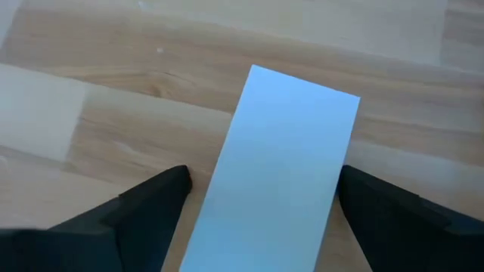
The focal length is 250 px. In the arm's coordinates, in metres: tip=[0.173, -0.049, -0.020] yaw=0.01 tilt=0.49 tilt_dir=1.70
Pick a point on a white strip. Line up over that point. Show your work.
White strip: pixel (280, 174)
Spot straight below the gripper: (263, 176)
Error right in the image ≈ 0.006 m
Error up in the image ≈ 0.002 m
Image right, in the arm's axes = (cos(yaw), sin(yaw)) = (cos(0.01), sin(0.01)) = (1.000, 0.010)
Image up, in the arm's axes = (-sin(yaw), cos(yaw)) = (-0.010, 1.000)
Move = error right · image right + error up · image up = 0.006 · (1.000, 0.010) + 0.002 · (-0.010, 1.000) = (0.006, 0.002) m
New position = tip + move = (0.173, -0.049) + (0.006, 0.002) = (0.179, -0.047) m
Length of the move = √(0.006² + 0.002²) = 0.006 m
Lined up before moving (within 0.02 m)? 0.006 < 0.02, so yes
